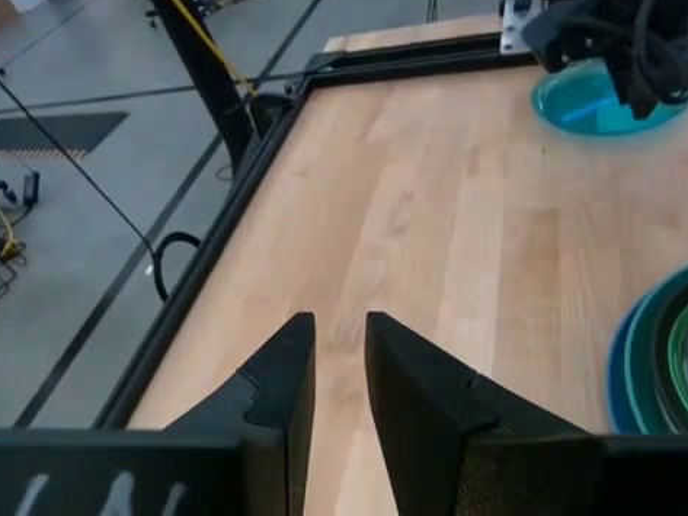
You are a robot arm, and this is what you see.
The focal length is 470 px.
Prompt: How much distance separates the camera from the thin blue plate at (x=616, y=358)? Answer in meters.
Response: Maybe 0.322 metres.

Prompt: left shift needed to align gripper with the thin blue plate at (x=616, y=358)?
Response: No.

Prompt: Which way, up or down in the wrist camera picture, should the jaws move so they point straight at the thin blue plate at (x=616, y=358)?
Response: Shift down.

